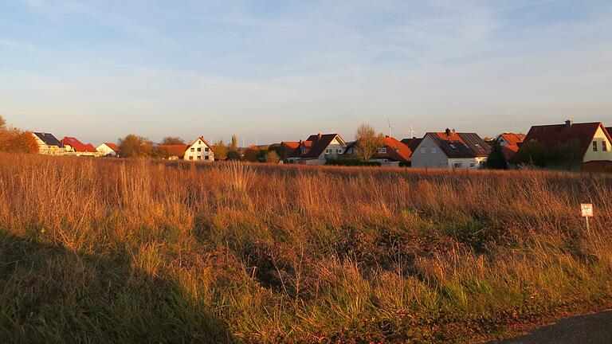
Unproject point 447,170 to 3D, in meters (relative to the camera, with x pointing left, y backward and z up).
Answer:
(-8.59, -25.77, 0.12)

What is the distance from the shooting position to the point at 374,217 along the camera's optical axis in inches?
344

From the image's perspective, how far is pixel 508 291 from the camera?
16.7 feet

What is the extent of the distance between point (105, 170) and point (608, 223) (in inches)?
731

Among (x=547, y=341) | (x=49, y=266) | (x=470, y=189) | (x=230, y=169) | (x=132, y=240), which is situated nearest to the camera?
(x=547, y=341)

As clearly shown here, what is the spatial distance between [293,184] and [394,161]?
215 ft

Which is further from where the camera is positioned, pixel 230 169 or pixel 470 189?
pixel 230 169

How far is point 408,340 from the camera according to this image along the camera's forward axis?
403 cm

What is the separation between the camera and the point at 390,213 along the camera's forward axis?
9.16m

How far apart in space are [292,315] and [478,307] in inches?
83.1

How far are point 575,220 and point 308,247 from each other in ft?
18.1

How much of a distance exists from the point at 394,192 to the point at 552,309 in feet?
24.9

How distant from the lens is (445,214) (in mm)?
9672

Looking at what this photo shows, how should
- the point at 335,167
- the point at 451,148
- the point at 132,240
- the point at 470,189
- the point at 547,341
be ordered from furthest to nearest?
the point at 451,148, the point at 335,167, the point at 470,189, the point at 132,240, the point at 547,341

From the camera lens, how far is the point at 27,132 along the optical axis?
5100 cm

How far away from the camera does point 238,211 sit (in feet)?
29.2

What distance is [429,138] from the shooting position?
223 ft

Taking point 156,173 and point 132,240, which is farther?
point 156,173

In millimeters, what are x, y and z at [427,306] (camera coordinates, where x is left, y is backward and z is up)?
(-1339, -4676, -1480)

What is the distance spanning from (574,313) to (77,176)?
1255cm

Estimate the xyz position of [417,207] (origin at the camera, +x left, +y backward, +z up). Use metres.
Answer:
(-2.77, -10.49, -0.88)

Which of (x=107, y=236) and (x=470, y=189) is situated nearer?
(x=107, y=236)

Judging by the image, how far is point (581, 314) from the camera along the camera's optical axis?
15.6ft
